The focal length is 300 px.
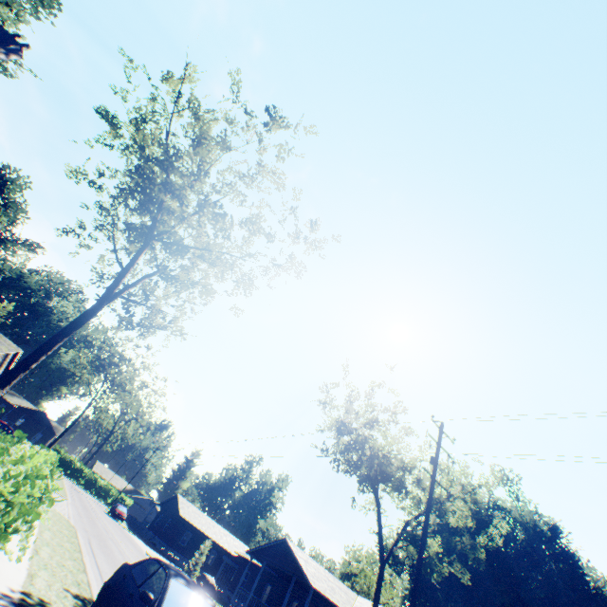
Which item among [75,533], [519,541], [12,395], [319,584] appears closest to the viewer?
[75,533]

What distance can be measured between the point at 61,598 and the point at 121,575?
4.49 ft

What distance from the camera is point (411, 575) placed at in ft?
124

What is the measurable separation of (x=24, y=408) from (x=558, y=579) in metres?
98.9

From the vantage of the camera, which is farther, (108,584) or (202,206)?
(202,206)

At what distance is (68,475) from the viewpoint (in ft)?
204

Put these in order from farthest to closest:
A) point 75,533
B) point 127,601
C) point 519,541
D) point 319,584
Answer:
point 519,541
point 319,584
point 75,533
point 127,601

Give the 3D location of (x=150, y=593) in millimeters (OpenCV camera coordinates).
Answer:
(-2689, 5087, 5328)

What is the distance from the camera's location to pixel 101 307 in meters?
17.4

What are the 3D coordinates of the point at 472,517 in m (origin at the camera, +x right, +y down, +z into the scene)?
(22.89, 28.91, 41.03)

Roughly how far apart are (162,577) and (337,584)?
3102cm

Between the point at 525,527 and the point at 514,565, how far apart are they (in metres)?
4.62

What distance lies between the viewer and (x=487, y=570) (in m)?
37.8

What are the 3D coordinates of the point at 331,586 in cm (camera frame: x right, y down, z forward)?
(243, 2463, 2641)

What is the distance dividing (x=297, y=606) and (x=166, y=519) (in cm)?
2711

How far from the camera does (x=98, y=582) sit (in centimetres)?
1014

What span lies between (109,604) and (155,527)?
5352 cm

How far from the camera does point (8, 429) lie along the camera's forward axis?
3406 cm

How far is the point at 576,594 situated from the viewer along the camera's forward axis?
36.7 m

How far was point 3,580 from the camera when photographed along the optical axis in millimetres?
5738

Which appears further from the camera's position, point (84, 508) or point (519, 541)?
point (519, 541)

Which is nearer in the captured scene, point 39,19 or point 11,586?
point 11,586

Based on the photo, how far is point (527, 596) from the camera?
115 ft
